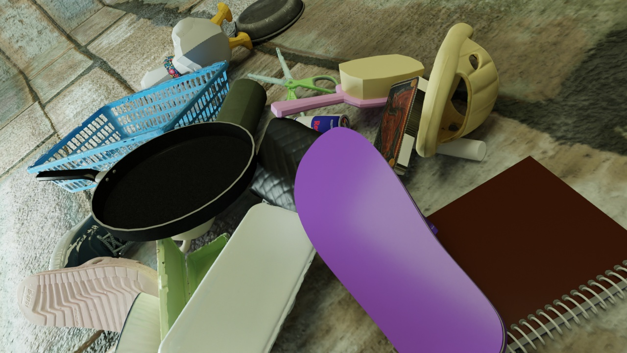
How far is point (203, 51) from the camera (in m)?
0.919
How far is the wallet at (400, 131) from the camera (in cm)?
56.9
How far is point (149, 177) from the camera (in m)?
0.609
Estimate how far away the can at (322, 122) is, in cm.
69.5
